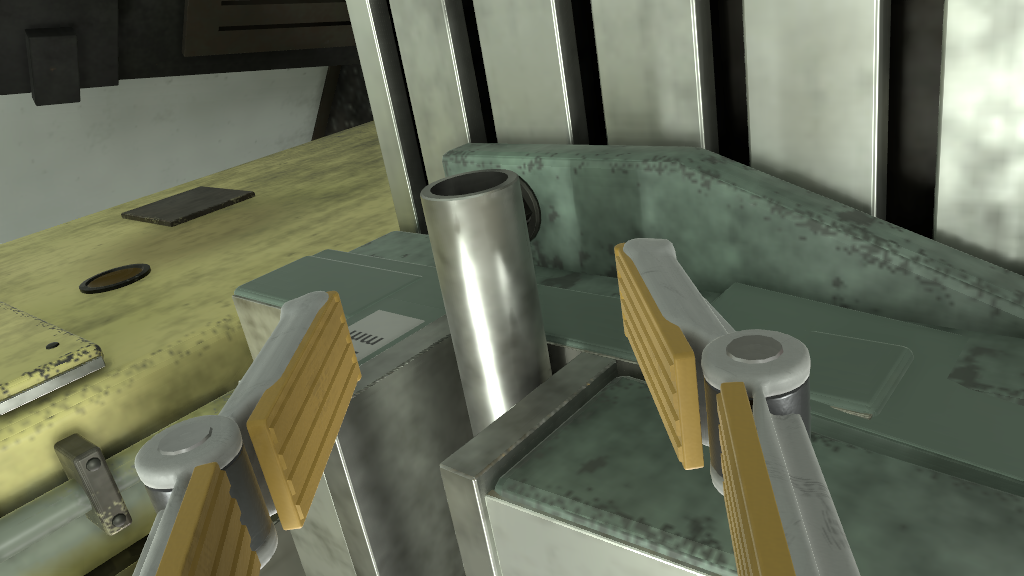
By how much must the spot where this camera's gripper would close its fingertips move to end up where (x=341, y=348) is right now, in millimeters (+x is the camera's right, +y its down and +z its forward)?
(-34, 2, 10)

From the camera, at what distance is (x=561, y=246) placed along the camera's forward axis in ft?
0.993

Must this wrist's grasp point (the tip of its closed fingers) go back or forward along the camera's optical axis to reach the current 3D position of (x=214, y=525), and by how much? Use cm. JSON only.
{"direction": "back", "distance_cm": 5.9}

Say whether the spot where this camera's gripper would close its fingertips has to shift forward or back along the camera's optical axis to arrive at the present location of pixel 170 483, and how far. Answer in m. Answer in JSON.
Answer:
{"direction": "back", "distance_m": 0.050}

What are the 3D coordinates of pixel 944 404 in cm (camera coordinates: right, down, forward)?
(10.6, 2.8, 18.7)

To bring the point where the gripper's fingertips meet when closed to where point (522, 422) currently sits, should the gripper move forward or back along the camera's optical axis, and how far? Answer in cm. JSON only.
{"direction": "forward", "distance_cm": 3.3}

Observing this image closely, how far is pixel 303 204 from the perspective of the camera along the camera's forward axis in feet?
2.532

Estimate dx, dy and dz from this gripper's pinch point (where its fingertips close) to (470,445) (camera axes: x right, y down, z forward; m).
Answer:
(-0.004, 0.028, 0.027)

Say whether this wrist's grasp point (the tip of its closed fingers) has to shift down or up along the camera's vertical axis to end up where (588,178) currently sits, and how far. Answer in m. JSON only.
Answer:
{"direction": "up", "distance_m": 0.053}

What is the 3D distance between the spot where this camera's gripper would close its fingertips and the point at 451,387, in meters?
0.091

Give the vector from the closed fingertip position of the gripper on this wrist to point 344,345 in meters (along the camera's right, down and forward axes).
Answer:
(-0.034, 0.001, 0.012)

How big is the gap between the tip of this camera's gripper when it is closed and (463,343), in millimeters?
57

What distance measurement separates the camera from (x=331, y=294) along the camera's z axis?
0.182 meters

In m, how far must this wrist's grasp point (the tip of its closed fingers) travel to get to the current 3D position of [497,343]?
0.053

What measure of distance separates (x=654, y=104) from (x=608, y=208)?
4.0cm

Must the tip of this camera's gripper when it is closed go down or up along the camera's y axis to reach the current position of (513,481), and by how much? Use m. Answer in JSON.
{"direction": "down", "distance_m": 0.035}

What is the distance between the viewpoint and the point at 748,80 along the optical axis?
0.248m

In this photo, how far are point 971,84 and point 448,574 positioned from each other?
22.5 centimetres

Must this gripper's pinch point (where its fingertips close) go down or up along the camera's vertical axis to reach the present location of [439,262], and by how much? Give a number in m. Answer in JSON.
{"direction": "up", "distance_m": 0.020}

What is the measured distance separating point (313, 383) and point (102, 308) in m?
0.499
